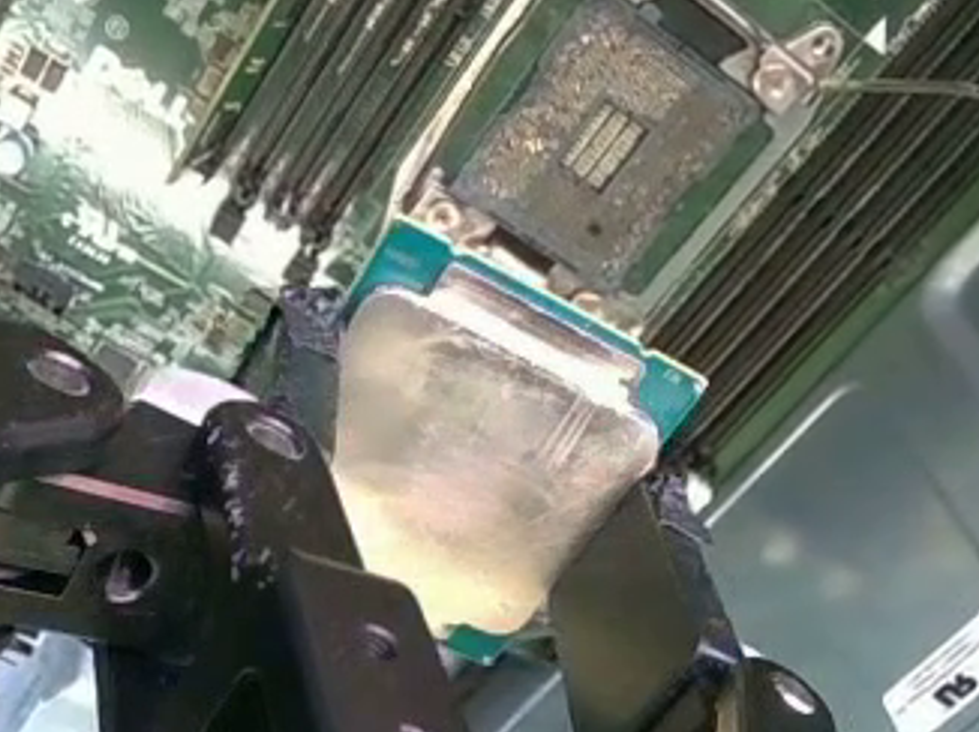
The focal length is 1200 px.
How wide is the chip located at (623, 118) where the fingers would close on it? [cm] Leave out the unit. 4.7
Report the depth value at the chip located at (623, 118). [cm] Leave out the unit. 28.3
